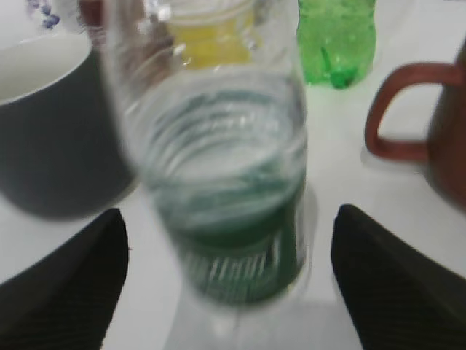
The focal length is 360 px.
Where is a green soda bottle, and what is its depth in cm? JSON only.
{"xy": [336, 28], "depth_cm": 23.4}
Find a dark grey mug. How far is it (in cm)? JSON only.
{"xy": [63, 169], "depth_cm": 19.0}
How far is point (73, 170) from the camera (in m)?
0.19
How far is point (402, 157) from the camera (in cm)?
17.4
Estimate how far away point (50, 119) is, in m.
0.18
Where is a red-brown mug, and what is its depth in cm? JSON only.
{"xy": [442, 151], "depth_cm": 16.1}
